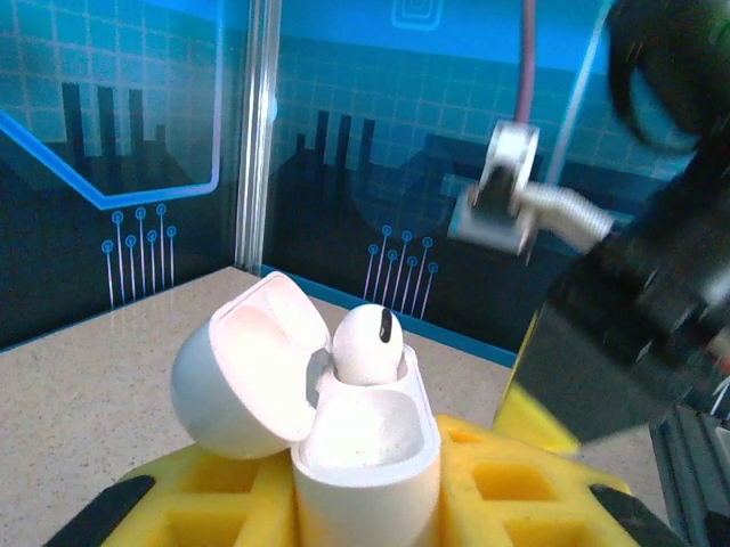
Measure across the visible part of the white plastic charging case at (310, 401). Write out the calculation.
True size: about 4.2 cm
Edge pixels: (217, 311), (437, 524)
Size in pixels = sqrt((437 - 217)^2 + (524 - 311)^2) = 306 px
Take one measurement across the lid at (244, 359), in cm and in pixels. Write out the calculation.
True size: about 2.1 cm
Edge pixels: (213, 313), (299, 441)
Size in pixels = sqrt((299 - 213)^2 + (441 - 313)^2) = 154 px
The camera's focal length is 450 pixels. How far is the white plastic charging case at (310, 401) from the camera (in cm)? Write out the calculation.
Depth = focal length * true size / size in pixels = 450 * 4.2 / 306 = 6.2 cm
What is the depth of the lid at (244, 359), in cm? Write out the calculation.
Depth = focal length * true size / size in pixels = 450 * 2.1 / 154 = 6.1 cm
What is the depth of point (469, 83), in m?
0.627
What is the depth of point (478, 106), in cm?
63.0
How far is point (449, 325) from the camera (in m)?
0.739
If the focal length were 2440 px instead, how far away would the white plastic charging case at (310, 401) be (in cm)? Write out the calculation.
Depth = focal length * true size / size in pixels = 2440 * 4.2 / 306 = 33.5 cm
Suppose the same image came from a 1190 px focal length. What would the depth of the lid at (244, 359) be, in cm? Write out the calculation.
Depth = focal length * true size / size in pixels = 1190 * 2.1 / 154 = 16.2 cm
